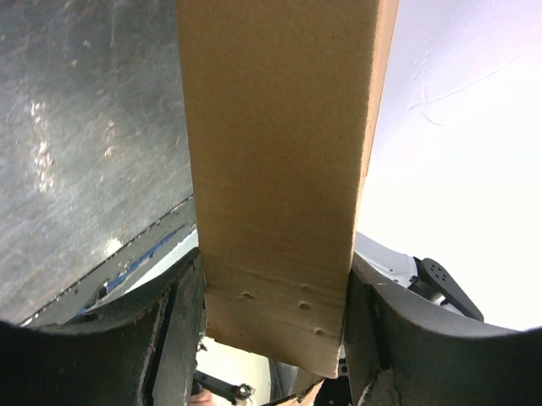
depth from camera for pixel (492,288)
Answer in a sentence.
The range from the camera to pixel (492,288) is 0.829 m.
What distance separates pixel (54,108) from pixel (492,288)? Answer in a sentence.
The segment joining pixel (54,108) and pixel (492,288) has a length of 0.970 m.
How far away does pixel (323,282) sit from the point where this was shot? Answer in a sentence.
Pixel (323,282) sits 0.126 m from the camera.
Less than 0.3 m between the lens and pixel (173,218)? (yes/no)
No.
